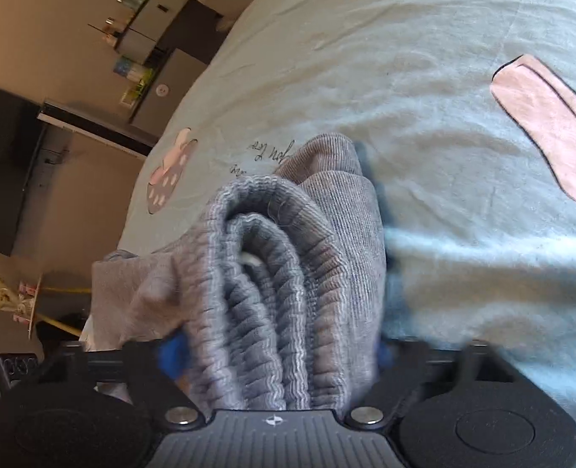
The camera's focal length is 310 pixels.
<question>Judging by depth only, is the spot at (43, 195) nearer to the viewer than the spot at (402, 233)? Return a boolean.</question>
<answer>false</answer>
<question>Judging by depth only, is the spot at (168, 428) nearer to the viewer than the spot at (517, 132)? Return a boolean.</question>
<answer>true</answer>
<question>Judging by depth only, is the spot at (450, 201) nearer to the viewer than the spot at (65, 228)? Return a boolean.</question>
<answer>true</answer>
<question>Give me the depth of the spot at (258, 267). In meters, please. Use a full sentence.</question>
<answer>The camera is separated from the spot at (258, 267) by 0.108 m.</answer>
<question>Kindly provide the distance between the spot at (517, 132) and the spot at (65, 228). In meters, please. Use a full sentence.</question>
<answer>As the crow flies, the spot at (517, 132) to the spot at (65, 228) is 2.161 m.</answer>
